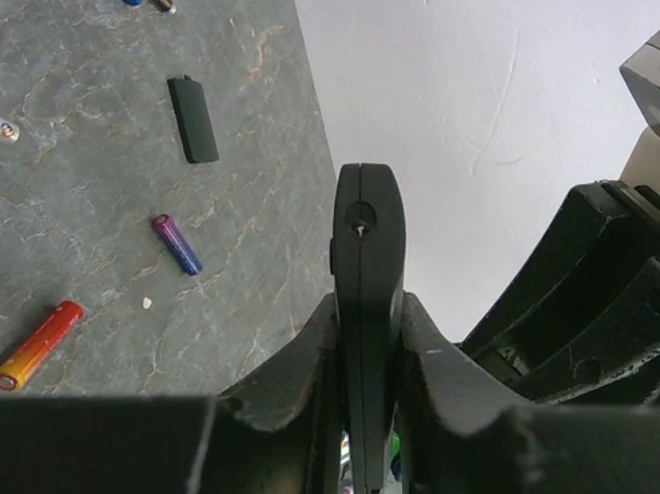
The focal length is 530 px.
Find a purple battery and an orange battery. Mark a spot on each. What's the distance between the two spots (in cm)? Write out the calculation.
Purple battery: pixel (165, 226), depth ≈ 30.0 cm
Orange battery: pixel (43, 342), depth ≈ 20.4 cm
Difference across the image ≈ 4.9 cm
Depth difference = 30.0 − 20.4 = 9.6 cm
Total distance = √(difference across the image² + depth difference²) = √(4.9² + 9.6²) = 10.8 cm
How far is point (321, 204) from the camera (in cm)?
63.4
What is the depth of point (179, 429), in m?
0.033
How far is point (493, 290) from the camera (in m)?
0.793
